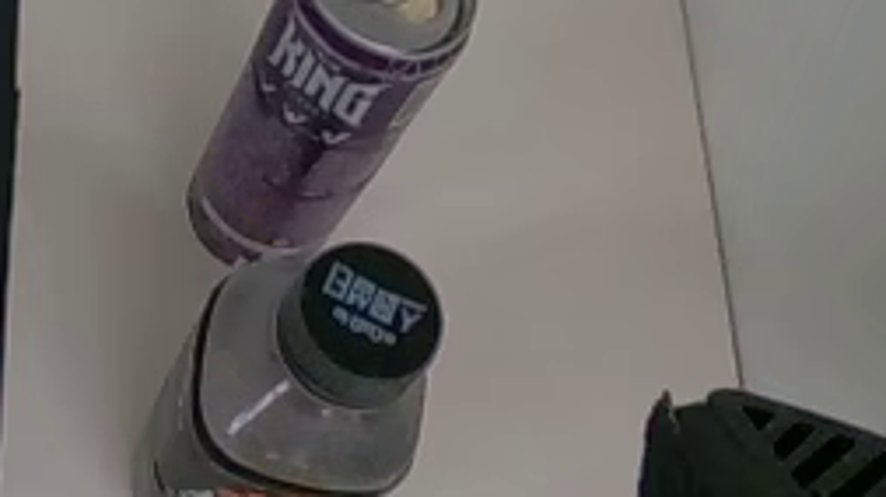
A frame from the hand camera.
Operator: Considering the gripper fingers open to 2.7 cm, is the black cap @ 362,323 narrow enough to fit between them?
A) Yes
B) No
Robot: B
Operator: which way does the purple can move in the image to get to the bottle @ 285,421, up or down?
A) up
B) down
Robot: B
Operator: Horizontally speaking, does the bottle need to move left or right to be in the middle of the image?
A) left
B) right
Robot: B
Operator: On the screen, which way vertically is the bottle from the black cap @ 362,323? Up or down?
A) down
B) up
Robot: A
